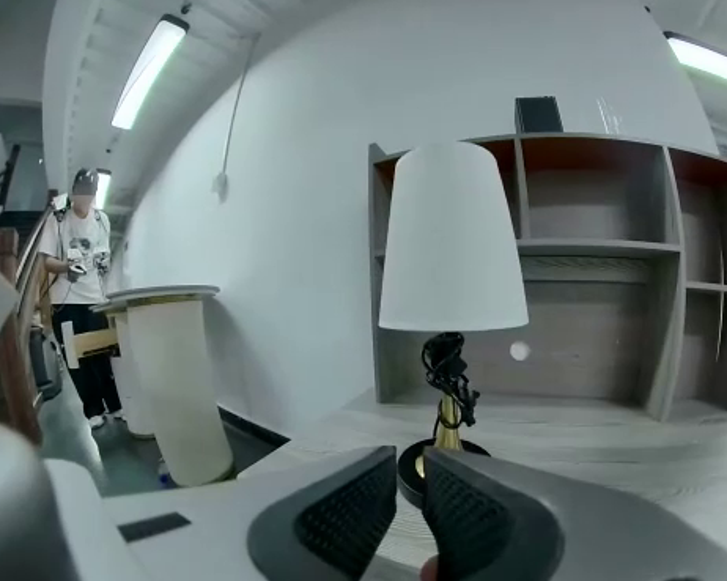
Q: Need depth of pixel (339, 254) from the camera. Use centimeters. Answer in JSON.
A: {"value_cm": 74.4}
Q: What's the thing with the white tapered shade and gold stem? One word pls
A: Lamp
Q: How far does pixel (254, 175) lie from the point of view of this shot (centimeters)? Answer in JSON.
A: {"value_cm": 101.9}
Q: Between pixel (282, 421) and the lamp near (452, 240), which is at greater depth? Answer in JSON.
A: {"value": "pixel (282, 421)"}
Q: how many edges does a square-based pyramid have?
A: 8 edges
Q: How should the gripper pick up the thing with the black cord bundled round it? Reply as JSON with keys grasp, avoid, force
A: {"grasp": "gold stem, below the cord bundle", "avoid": "white shade and loose cord", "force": "gentle but firm, keep upright"}
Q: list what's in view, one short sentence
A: A table lamp on a desk with grey shelving, a person in a white T-shirt, a white cylindrical stand, ceiling lights and the gripper's jaws.
